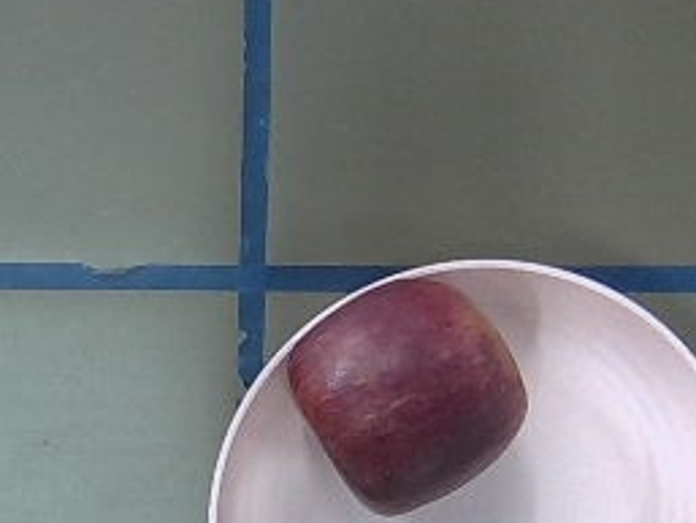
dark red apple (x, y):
(407,394)
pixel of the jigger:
jigger not found
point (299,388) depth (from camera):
421 mm
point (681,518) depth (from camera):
486 mm
